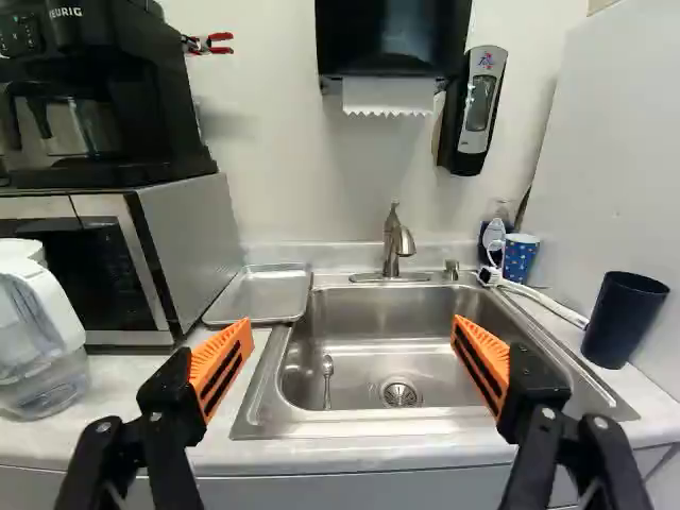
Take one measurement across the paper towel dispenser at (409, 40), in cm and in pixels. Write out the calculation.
True size ≈ 28.8 cm
Edges: (317, 40), (464, 40)
Size in the image = 464 - 317 = 147 px
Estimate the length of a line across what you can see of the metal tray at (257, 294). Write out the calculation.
True size ≈ 23.5 cm
Edges: (219, 295), (307, 293)
Size in the image = sqrt((307 - 219)^2 + (295 - 293)^2) = 88 px
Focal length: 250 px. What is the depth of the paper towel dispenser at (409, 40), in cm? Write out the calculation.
Distance from the camera = focal length * true size / size in the image = 250 * 28.8 / 147 = 49.0 cm
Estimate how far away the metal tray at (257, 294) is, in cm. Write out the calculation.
Distance from the camera = focal length * true size / size in the image = 250 * 23.5 / 88 = 66.8 cm
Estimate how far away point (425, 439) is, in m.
0.362
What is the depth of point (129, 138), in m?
0.488
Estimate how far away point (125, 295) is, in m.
0.448
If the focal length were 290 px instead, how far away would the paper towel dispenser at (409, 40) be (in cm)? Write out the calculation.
Distance from the camera = focal length * true size / size in the image = 290 * 28.8 / 147 = 56.8 cm
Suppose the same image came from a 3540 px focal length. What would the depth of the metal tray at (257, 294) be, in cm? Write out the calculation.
Distance from the camera = focal length * true size / size in the image = 3540 * 23.5 / 88 = 945.3 cm
